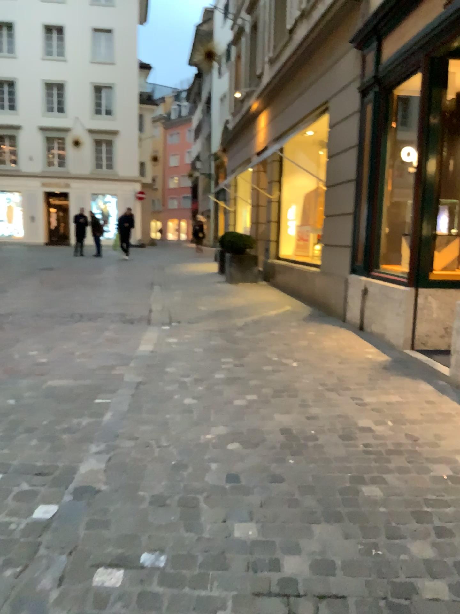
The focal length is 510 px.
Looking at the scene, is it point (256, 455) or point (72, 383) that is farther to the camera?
point (72, 383)

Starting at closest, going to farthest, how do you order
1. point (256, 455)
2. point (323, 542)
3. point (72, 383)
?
point (323, 542), point (256, 455), point (72, 383)

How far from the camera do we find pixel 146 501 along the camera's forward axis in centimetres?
224

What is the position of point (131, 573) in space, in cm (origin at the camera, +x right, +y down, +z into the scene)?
(-34, 94, 178)

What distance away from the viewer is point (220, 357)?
4.65 meters

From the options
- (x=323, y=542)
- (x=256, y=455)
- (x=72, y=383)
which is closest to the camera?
(x=323, y=542)

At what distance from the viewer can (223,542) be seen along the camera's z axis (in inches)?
78.0

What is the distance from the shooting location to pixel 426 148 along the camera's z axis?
468 centimetres

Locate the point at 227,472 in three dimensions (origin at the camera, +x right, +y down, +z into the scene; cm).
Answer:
(-1, 85, 253)

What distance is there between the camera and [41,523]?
2.04m

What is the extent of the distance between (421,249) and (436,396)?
160cm

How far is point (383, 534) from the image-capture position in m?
2.04

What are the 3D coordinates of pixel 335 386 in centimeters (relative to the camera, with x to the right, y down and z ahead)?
(80, 65, 389)

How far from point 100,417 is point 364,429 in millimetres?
1601

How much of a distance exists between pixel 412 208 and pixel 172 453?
11.0ft

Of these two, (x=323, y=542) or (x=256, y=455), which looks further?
(x=256, y=455)

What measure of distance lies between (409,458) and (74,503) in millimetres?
1688

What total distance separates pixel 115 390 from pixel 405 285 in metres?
2.95

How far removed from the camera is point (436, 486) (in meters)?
2.41

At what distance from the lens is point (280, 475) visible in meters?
2.52

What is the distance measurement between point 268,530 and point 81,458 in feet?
3.48

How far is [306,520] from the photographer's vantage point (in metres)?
2.13
